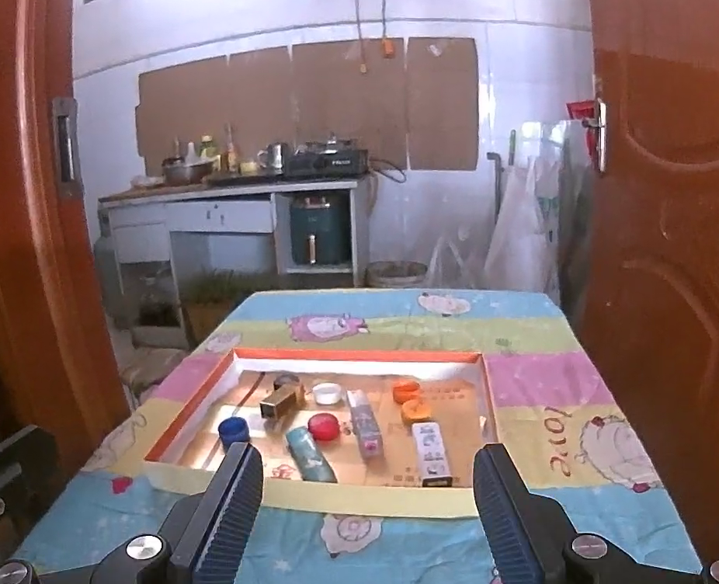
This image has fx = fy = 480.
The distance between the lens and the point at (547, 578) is seven centimetres.
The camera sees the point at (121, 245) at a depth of two hundred six centimetres.
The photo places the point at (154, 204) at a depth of one hundred ninety-six centimetres.
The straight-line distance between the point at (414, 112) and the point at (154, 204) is one hundred twenty-seven centimetres.
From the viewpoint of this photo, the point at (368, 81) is two hundred seventeen centimetres away.
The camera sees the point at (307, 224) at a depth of two hundred one centimetres.
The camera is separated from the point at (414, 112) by two hundred nineteen centimetres.
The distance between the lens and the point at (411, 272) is two hundred eighteen centimetres.
